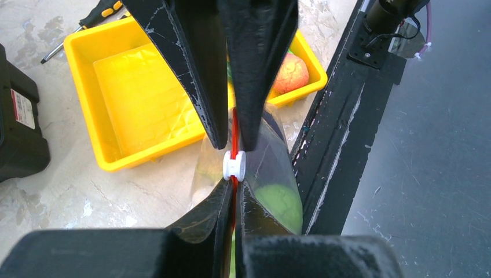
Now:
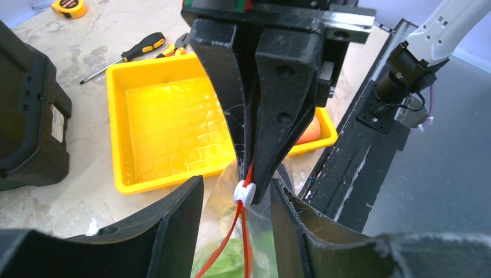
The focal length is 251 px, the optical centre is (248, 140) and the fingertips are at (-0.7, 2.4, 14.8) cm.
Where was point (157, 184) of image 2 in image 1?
[143, 156]
